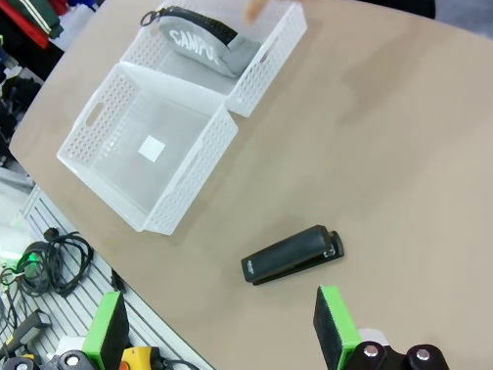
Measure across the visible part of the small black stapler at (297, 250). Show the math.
Actual size ≈ 12.0 cm
Endpoints: (243, 269), (338, 237)
Apparent size = sqrt((338 - 243)^2 + (269 - 237)^2) = 100 px
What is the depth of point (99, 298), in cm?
74.1
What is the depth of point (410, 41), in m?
0.44
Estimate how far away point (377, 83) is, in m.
0.45
